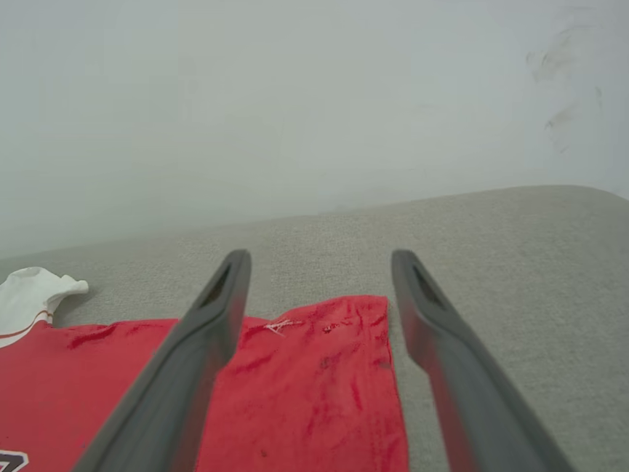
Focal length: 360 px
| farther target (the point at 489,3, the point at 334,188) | point at 334,188 |
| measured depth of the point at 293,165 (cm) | 58 |
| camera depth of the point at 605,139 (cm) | 53 |
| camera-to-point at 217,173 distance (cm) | 59 |
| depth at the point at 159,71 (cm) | 52 |
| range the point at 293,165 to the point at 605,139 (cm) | 48 |
